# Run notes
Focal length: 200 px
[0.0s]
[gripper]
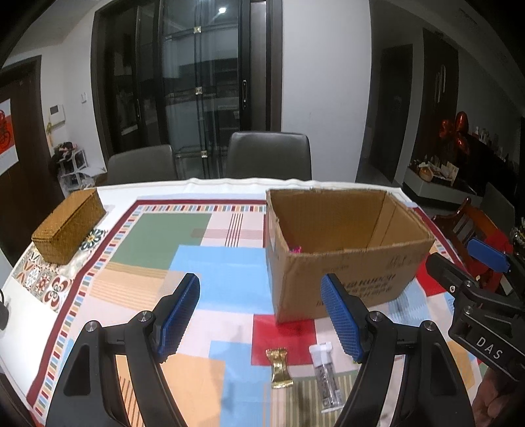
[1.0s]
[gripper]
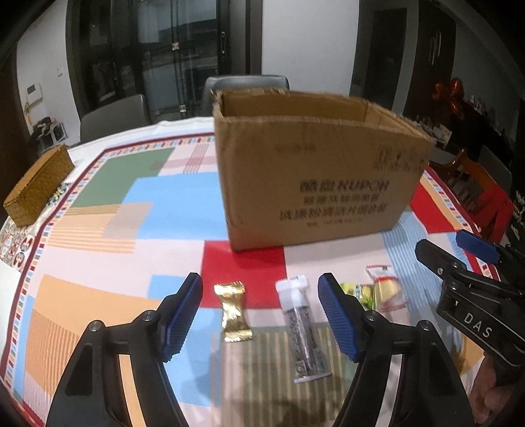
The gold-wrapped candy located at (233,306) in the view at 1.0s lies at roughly 18.4cm from the camera.
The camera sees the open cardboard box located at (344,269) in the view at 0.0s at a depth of 21.1cm.
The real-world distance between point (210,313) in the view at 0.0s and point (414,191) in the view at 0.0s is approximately 250.1cm.
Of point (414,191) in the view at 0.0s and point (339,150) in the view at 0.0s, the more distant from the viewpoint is point (414,191) in the view at 0.0s.
